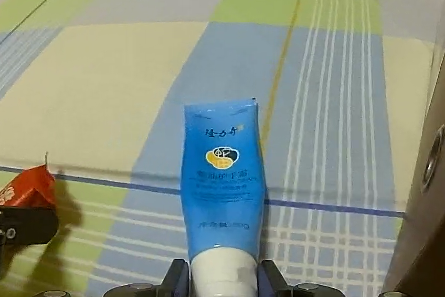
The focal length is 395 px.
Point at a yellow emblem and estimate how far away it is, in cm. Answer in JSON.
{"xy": [222, 159], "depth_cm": 18.3}
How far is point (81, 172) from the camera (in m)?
0.226
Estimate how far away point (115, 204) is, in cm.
21.0
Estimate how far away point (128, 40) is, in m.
0.315
